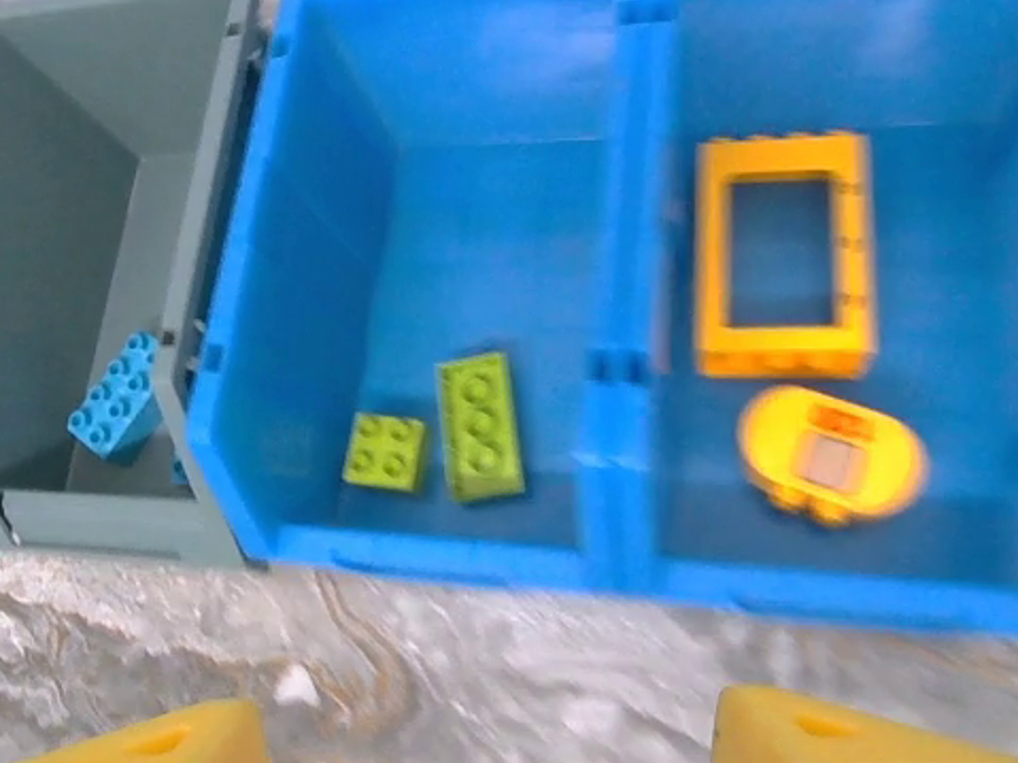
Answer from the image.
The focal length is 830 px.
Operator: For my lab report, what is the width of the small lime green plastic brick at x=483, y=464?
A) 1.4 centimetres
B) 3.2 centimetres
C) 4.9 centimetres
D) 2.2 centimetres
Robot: B
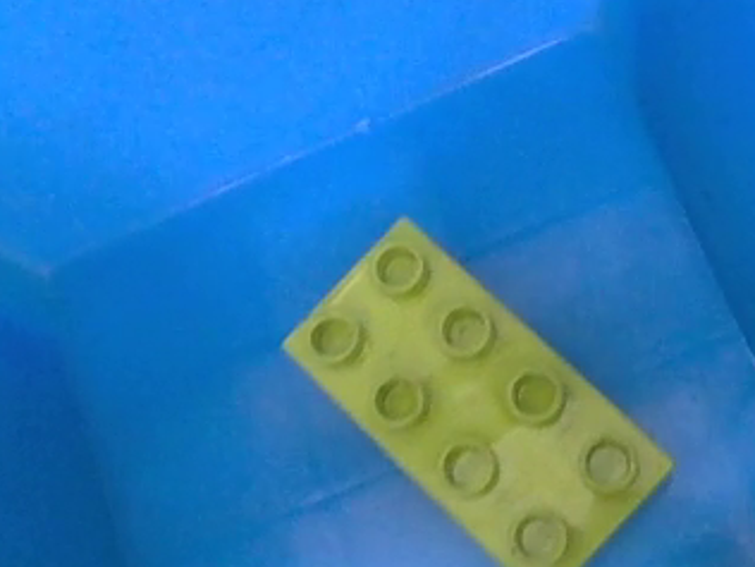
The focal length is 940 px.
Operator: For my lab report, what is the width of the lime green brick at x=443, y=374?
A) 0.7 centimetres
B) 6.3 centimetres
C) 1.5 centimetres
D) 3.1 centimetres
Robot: D
